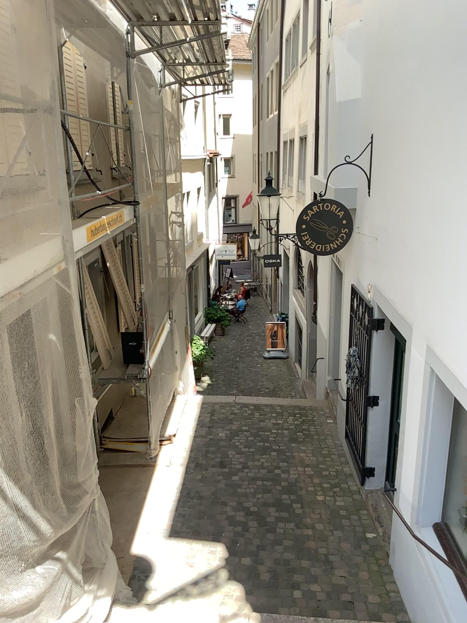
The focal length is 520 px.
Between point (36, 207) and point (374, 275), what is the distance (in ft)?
10.3

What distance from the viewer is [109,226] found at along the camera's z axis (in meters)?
4.68

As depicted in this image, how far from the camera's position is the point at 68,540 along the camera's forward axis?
10.8ft

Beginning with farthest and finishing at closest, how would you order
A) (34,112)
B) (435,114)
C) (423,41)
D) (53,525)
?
(423,41) → (435,114) → (53,525) → (34,112)

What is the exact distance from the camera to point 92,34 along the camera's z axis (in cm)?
423

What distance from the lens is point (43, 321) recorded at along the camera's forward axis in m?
2.93

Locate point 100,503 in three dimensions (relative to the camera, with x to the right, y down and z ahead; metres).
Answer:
(-1.06, 1.52, 4.07)

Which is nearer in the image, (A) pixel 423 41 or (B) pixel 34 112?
(B) pixel 34 112

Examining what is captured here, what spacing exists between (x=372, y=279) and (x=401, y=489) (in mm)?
1877

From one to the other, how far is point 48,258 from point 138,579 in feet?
9.62

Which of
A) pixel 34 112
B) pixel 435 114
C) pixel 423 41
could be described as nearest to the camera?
pixel 34 112

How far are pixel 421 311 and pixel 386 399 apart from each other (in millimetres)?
1257

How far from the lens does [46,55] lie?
299 cm

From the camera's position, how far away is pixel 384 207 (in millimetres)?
4484

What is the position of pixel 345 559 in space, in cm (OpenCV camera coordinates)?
(100, 225, 467)

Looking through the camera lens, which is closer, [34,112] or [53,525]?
[34,112]

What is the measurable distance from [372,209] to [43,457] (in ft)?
11.7

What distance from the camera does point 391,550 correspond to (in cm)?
436

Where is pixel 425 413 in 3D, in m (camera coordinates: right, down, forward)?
(1.34, 0.73, 3.62)

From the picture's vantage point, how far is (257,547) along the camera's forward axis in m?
4.83

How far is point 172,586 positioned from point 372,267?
3.31 m

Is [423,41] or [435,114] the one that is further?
[423,41]

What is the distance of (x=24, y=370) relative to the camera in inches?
103
